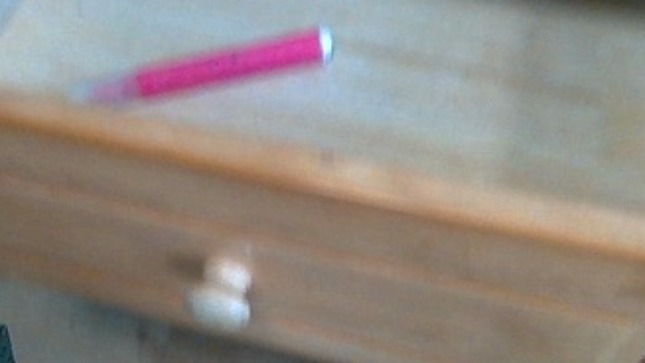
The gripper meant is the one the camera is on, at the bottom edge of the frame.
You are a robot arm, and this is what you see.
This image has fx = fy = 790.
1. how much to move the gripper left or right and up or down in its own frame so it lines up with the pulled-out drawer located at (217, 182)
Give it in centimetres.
2.0 to the left and 5.1 down
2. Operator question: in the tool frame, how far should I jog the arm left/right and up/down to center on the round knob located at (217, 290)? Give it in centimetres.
2.3 to the left and 11.0 down
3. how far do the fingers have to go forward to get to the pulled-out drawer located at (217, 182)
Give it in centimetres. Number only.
12.7
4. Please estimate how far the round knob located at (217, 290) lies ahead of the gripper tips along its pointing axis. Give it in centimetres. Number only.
14.9
